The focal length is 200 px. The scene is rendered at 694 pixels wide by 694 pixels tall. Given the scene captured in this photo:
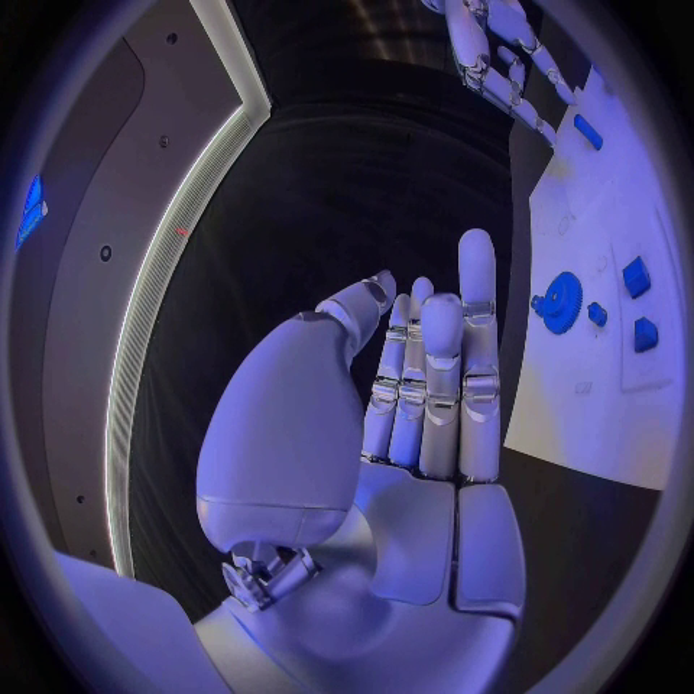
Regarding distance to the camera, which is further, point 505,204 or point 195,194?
point 195,194

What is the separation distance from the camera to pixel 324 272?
702 millimetres

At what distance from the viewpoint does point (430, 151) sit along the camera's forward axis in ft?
2.175

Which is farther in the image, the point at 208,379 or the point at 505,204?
the point at 208,379

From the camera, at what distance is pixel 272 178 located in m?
0.836

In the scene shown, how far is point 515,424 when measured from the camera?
0.693 feet

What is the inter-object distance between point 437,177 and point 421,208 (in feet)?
0.549

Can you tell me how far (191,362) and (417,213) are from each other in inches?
46.31

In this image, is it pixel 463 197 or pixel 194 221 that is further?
pixel 194 221

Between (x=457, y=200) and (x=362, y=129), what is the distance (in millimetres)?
567

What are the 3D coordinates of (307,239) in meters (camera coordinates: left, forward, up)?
(0.171, 0.737, 0.354)

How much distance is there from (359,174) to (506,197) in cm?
64.4

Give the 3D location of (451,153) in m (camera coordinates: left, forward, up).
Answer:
(-0.459, 0.640, 0.699)

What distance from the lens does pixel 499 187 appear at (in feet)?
1.903

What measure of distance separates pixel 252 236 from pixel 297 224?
0.245 metres

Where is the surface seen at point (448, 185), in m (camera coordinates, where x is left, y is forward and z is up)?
(-0.402, 0.629, 0.528)

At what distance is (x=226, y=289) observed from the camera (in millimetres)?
808

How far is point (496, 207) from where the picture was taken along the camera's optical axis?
1.888 feet

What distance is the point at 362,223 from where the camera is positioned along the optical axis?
69.2 cm

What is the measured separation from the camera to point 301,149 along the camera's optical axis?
0.820 m

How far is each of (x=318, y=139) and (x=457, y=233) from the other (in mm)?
804
